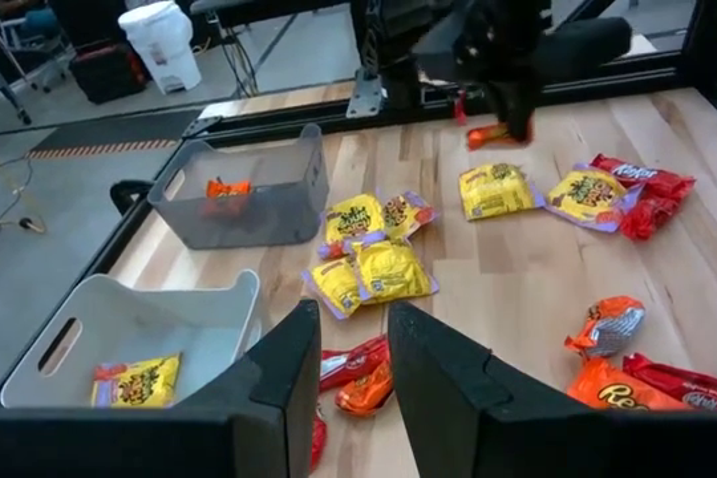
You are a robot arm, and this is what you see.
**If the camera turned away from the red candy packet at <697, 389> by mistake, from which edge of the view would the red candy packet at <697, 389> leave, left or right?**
right

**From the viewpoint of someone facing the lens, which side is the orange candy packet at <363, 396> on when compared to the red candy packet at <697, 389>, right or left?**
right

